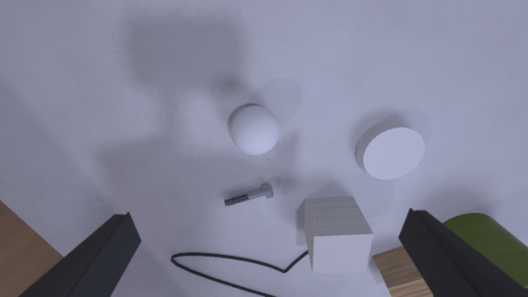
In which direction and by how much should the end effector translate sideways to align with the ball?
Left by 0.9 centimetres.

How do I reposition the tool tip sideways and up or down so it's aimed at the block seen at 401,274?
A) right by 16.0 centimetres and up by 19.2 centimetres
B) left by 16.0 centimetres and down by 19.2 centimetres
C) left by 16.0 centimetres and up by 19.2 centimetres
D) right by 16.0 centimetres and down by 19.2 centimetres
D) right by 16.0 centimetres and down by 19.2 centimetres

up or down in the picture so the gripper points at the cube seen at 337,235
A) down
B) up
A) down

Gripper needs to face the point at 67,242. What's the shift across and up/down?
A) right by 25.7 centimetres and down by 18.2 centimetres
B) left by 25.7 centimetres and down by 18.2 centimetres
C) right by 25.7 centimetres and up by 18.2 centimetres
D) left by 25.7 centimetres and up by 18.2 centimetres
B) left by 25.7 centimetres and down by 18.2 centimetres

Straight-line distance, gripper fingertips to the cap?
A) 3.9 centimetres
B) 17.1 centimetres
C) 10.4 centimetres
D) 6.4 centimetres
B) 17.1 centimetres

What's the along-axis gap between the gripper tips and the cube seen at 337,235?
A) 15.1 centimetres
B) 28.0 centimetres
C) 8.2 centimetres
C) 8.2 centimetres

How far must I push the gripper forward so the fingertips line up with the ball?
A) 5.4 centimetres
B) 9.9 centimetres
B) 9.9 centimetres

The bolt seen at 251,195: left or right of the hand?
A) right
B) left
B) left

